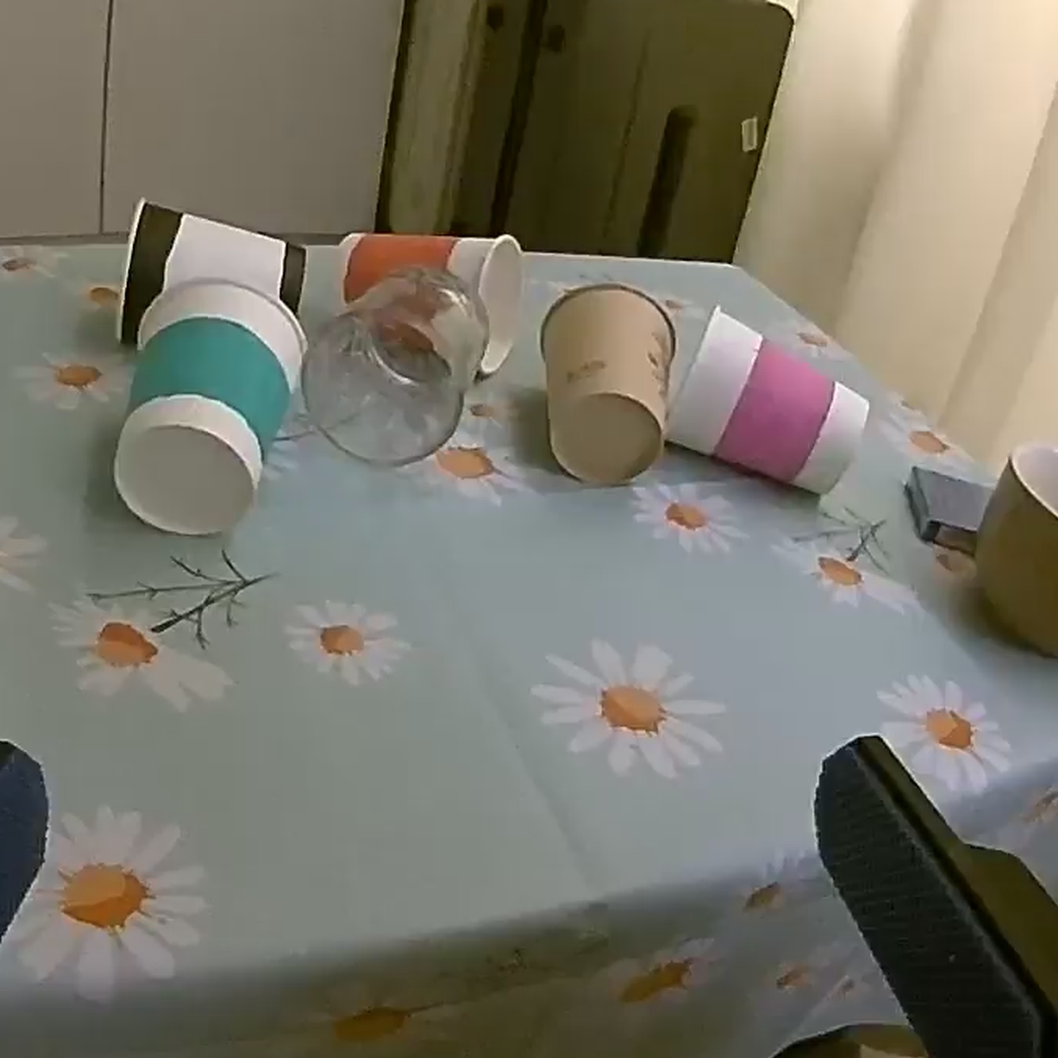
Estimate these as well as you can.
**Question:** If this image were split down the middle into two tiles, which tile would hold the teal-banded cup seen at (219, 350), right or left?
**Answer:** Left

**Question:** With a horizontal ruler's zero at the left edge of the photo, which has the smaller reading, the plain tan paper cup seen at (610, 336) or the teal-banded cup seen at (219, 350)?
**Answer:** The teal-banded cup

